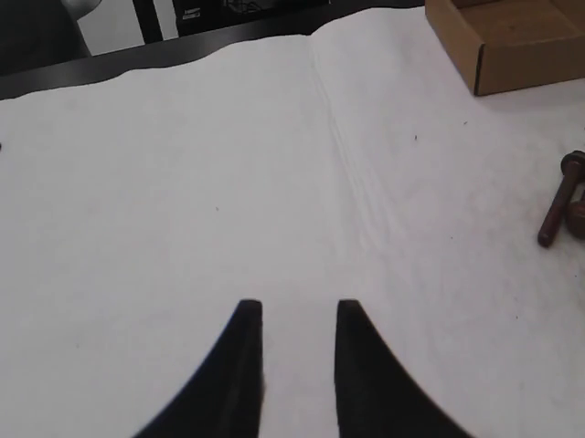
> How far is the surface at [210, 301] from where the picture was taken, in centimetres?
26.5
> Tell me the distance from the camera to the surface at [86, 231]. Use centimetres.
31.7
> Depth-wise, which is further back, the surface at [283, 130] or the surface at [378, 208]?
surface at [283, 130]
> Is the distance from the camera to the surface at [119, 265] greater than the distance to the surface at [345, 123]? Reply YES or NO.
NO
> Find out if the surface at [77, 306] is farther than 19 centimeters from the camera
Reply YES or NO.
YES
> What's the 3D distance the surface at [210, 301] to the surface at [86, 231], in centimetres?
11.6
